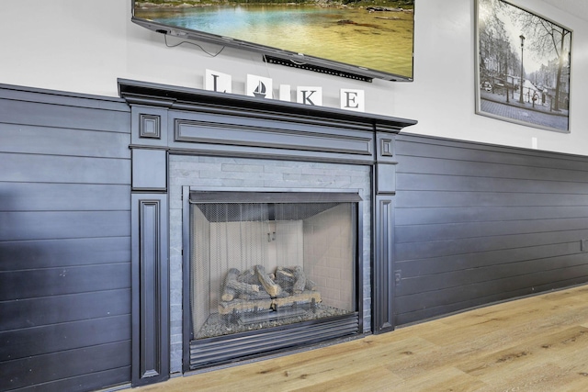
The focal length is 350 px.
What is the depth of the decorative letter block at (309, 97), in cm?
217.8
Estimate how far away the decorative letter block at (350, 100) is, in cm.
233.4
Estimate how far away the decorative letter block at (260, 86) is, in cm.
202.1
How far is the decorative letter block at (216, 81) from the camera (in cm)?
190.7
